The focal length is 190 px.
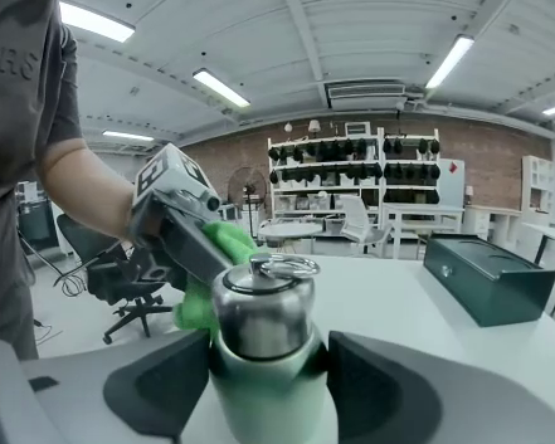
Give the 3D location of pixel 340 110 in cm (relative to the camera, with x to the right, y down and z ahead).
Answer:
(127.7, -227.8, 353.5)

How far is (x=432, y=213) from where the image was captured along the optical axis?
167.0 centimetres

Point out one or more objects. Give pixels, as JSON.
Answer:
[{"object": "drink container", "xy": [263, 371]}, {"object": "dark green box", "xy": [486, 276]}]

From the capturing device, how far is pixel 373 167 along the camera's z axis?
3.008m

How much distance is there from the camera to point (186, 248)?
0.149 m

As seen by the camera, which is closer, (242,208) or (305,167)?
(305,167)

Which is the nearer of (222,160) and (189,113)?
(189,113)

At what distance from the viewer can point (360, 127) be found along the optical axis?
308.4cm

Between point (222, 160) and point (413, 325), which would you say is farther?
point (222, 160)

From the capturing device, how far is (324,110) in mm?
3665

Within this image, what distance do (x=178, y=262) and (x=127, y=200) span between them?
13.7 centimetres

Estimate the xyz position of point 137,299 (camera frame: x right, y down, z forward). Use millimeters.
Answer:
(-1100, 598, 1204)

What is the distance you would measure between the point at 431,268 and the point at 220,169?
4.996 metres

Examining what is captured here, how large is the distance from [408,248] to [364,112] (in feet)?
8.880

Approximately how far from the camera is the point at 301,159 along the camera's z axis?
136.41 inches

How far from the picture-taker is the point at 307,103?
374.2cm

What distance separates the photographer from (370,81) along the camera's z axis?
2.632 metres

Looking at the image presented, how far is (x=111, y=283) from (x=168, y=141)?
5205mm
